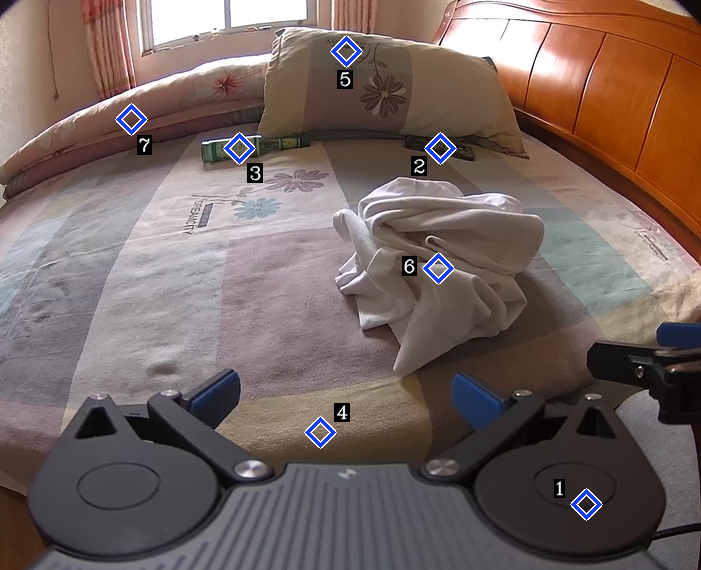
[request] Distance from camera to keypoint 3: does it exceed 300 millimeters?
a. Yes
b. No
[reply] a.
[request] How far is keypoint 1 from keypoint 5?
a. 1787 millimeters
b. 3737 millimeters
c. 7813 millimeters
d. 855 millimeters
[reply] d.
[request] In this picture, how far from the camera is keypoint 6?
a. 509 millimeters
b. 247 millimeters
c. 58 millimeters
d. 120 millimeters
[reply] b.
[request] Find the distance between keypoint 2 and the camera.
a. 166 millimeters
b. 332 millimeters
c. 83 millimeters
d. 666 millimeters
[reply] d.
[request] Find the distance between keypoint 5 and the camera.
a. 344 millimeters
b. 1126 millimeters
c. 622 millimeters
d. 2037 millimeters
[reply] c.
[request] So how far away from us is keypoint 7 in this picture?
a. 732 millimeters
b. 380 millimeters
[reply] a.
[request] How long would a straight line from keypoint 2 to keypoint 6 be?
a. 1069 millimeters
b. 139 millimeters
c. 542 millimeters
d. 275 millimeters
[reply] c.
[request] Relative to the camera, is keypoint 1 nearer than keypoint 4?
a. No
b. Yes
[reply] b.
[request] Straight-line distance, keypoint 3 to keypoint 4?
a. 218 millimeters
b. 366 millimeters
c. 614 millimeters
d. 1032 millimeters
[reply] c.
